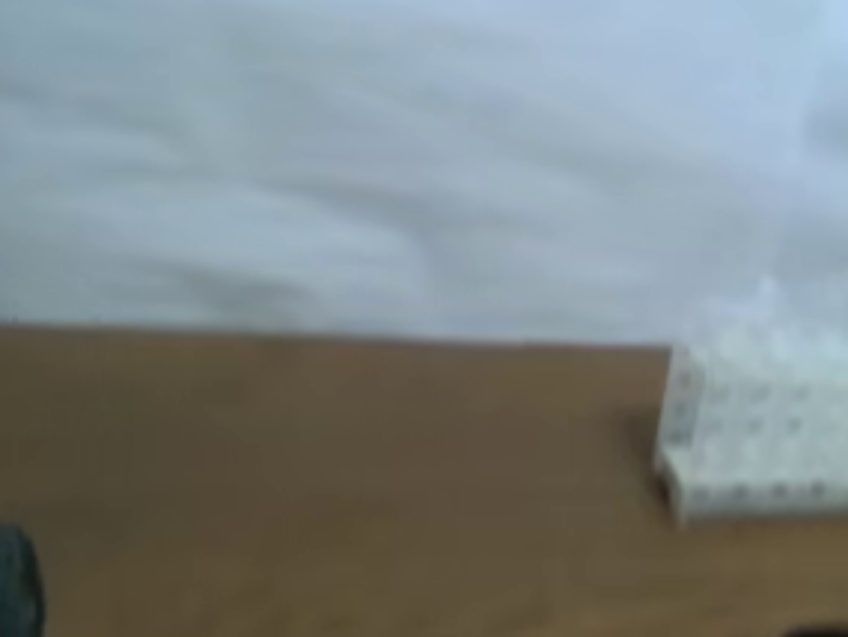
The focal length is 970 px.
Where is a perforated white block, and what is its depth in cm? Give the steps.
Location: (825, 421)
Edge pixels: (834, 328), (840, 510)
Size in the image = √((840 − 834)² + (510 − 328)²) = 182 px
Real size ≈ 10.1 cm
Depth = focal length × real size ÷ size in the image = 970 × 10.1 ÷ 182 = 53.8 cm
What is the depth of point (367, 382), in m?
0.614
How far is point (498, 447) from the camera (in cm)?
55.9
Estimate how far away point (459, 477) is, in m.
0.528
